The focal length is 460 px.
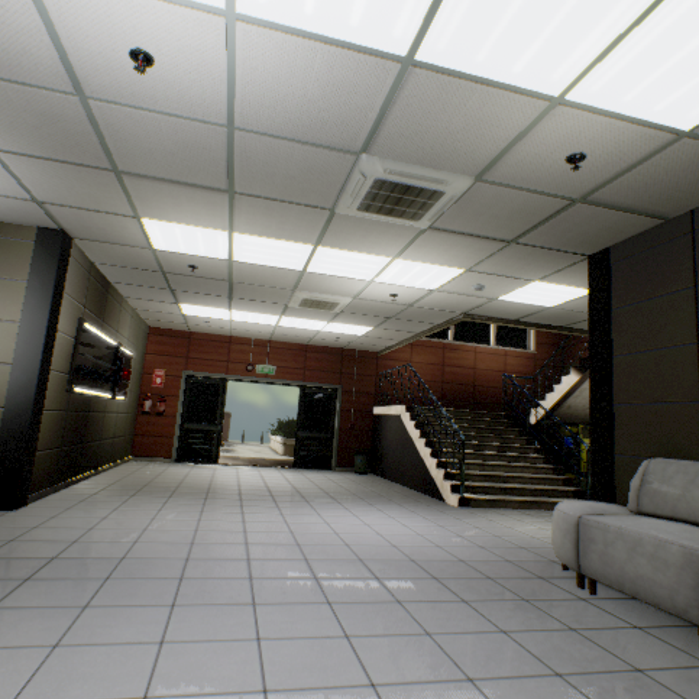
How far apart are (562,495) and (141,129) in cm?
857

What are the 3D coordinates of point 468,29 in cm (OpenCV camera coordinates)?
(62, -169, 246)

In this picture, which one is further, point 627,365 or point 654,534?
point 627,365

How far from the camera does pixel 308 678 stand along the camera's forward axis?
2176mm

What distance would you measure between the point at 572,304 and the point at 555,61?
5217 mm

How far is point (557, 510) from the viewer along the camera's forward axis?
4243 millimetres

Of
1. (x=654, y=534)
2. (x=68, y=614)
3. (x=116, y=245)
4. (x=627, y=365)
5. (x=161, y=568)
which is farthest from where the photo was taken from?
(x=116, y=245)

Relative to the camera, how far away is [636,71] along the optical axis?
2.67 metres

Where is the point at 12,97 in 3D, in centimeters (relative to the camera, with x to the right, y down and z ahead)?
(-238, -177, 324)

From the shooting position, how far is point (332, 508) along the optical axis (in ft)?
21.8

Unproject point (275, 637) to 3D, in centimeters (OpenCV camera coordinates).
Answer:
(-41, 160, 256)

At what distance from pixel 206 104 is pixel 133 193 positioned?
177 cm

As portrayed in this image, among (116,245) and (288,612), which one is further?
(116,245)

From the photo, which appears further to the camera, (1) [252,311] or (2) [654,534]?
(1) [252,311]

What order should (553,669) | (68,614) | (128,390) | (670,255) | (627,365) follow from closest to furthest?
(553,669), (68,614), (670,255), (627,365), (128,390)

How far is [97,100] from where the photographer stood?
3230mm

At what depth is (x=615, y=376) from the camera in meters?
4.78

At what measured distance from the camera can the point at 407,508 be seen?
281 inches

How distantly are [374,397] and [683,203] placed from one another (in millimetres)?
9372

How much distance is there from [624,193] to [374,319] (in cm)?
551

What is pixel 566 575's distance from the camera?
4.20 metres

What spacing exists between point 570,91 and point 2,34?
3.39 meters

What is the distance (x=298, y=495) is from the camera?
762cm
